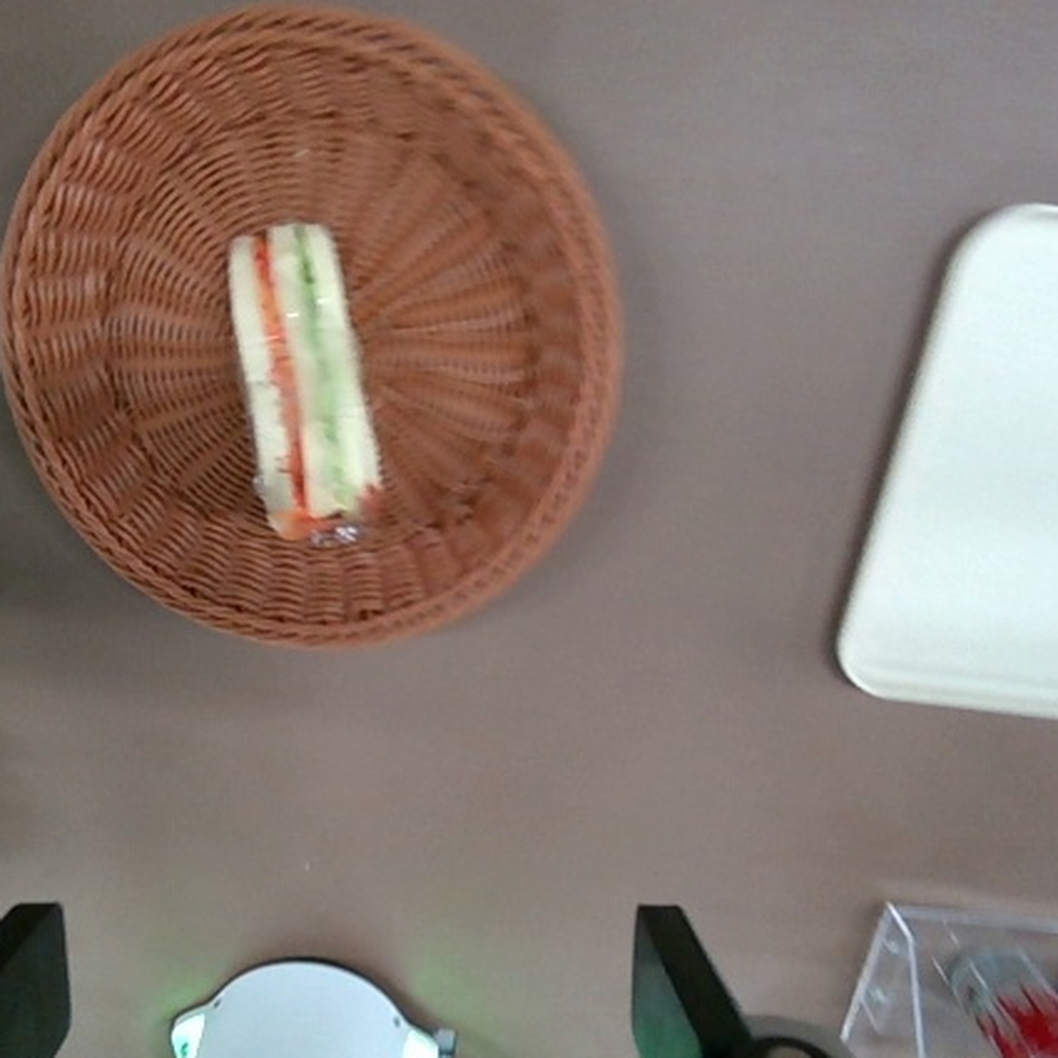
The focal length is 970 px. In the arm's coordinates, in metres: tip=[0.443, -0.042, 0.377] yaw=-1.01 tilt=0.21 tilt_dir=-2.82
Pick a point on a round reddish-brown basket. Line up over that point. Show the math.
Round reddish-brown basket: pixel (260, 118)
Going straight down, the gripper lands at: (437, 453)
Gap right in the picture: about -0.082 m
Gap up in the picture: about 0.161 m
Picture right, in the arm's axes = (cos(yaw), sin(yaw)) = (cos(-1.01), sin(-1.01)) = (0.532, -0.847)
Picture up, in the arm's axes = (-sin(yaw), cos(yaw)) = (0.847, 0.532)
Move = gap right * picture right + gap up * picture up = -0.082 * (0.532, -0.847) + 0.161 * (0.847, 0.532) = (0.093, 0.155) m
Target = tip + move = (0.443, -0.042) + (0.093, 0.155) = (0.536, 0.113) m
Distance to move = sqrt(0.093^2 + 0.155^2) = 0.181 m
Lined up before moving (within 0.02 m)? 0.181 >= 0.02, so no
